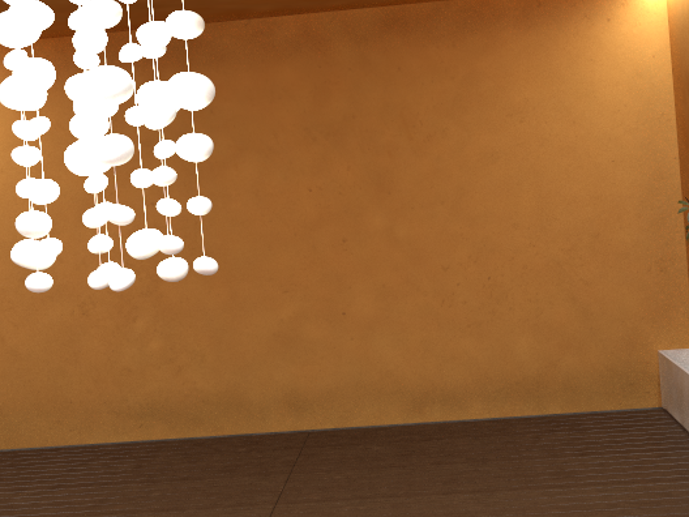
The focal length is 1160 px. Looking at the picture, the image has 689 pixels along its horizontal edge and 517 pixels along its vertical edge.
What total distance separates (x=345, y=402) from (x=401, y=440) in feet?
2.42

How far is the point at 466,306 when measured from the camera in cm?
832

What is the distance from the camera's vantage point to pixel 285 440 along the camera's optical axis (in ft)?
26.6

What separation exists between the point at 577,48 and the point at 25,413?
4818 mm

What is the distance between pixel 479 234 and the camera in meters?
8.29

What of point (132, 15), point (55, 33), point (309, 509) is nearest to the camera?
point (309, 509)

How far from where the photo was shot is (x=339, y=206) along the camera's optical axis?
27.4 ft

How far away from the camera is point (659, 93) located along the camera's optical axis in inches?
320

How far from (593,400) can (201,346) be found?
112 inches

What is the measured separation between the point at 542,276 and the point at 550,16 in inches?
72.6

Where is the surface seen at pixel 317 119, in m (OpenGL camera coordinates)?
(-0.19, 1.00, -8.31)

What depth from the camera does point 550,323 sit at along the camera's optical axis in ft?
27.2

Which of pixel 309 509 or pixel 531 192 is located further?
pixel 531 192

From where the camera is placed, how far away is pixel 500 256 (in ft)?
27.2

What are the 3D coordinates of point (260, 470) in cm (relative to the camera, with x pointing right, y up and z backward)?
(-53, -132, -731)

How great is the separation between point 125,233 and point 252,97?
1363mm

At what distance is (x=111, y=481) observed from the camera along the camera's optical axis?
24.1 ft

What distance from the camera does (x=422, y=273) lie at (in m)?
8.33

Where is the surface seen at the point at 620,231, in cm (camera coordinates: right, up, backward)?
(195, 19, -821)

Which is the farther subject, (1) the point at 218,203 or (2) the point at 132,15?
(1) the point at 218,203

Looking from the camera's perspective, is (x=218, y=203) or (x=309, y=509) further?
(x=218, y=203)

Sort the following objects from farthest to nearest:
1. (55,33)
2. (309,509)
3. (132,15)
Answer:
(55,33) → (132,15) → (309,509)

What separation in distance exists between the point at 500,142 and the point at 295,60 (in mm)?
1586
